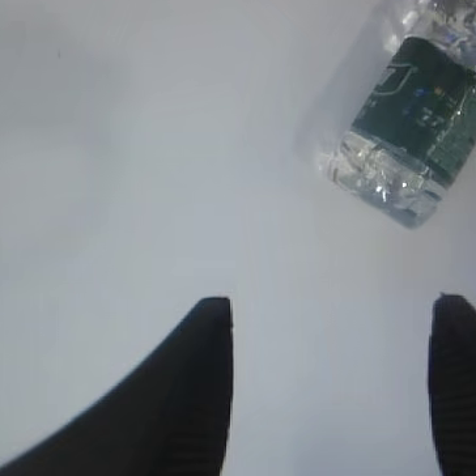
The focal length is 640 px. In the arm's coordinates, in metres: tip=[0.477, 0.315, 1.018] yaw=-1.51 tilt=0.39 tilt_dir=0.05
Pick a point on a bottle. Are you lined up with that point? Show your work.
Bottle: at (413, 135)
Going straight down, the gripper lands at: (322, 238)
Gap right in the image: about 0.042 m
Gap up in the image: about 0.054 m
Image right, in the arm's axes = (cos(yaw), sin(yaw)) = (cos(-1.51), sin(-1.51)) = (0.061, -0.998)
Image up, in the arm's axes = (-sin(yaw), cos(yaw)) = (0.998, 0.061)
Move = gap right * image right + gap up * image up = 0.042 * (0.061, -0.998) + 0.054 * (0.998, 0.061) = (0.056, -0.039) m
Goal = tip + move = (0.477, 0.315) + (0.056, -0.039) = (0.533, 0.276) m
Distance to move = sqrt(0.056^2 + (-0.039)^2) = 0.068 m
Lined up (within 0.02 m)? 0.068 >= 0.02, so no
